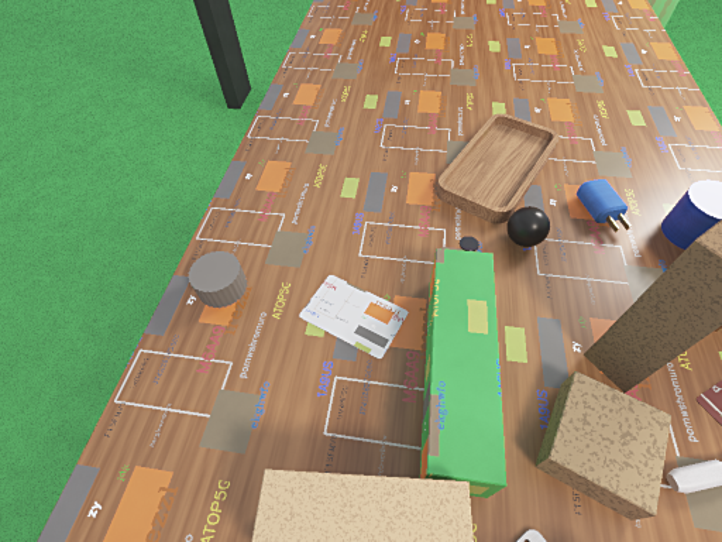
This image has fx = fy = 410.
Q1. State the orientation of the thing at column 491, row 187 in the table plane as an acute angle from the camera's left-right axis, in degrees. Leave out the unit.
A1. 55

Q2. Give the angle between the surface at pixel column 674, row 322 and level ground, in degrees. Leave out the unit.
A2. 90

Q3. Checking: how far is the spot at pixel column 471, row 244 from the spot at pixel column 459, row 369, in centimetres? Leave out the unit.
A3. 17

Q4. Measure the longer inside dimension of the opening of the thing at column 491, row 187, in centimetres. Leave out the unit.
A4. 15

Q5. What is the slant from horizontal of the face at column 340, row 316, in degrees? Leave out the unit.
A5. 0

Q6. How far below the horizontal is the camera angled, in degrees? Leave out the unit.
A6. 54

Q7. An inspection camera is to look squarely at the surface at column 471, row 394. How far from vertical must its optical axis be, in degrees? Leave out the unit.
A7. 0

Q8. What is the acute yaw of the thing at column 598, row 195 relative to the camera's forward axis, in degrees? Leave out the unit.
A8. 9

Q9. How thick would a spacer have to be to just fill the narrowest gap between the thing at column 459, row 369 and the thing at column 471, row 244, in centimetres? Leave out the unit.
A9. 4

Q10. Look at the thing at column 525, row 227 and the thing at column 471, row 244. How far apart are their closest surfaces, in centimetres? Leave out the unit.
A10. 3

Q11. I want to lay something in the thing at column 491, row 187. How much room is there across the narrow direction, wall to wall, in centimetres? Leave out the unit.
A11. 7

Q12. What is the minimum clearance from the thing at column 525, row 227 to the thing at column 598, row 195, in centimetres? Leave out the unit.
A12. 6

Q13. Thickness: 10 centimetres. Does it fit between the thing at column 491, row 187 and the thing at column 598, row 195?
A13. No

